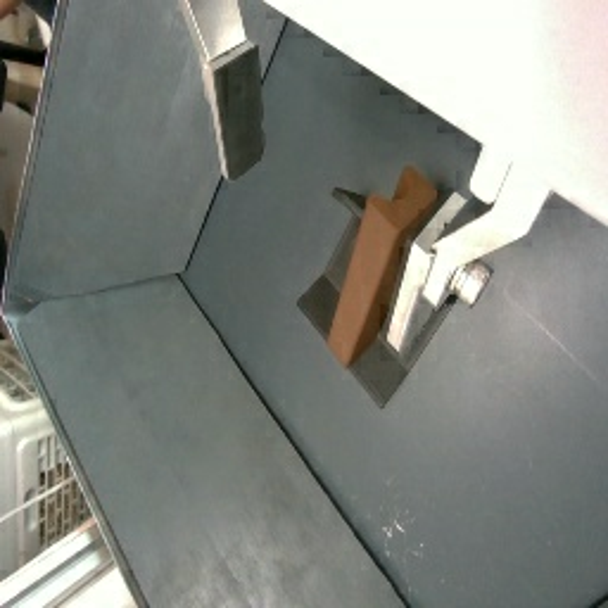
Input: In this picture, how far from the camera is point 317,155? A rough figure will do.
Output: 16 in
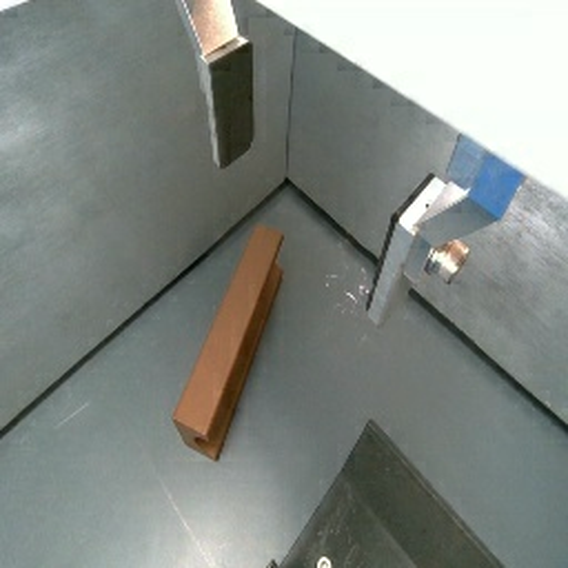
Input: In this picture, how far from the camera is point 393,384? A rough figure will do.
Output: 12 in
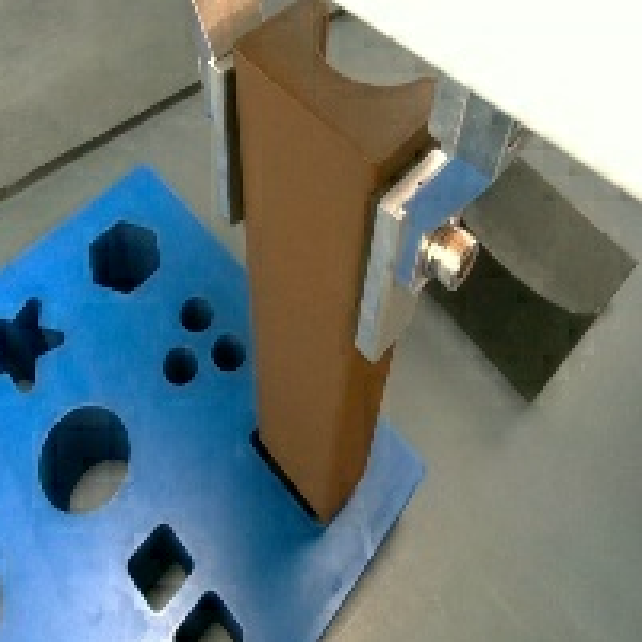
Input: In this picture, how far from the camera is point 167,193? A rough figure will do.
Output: 12 in
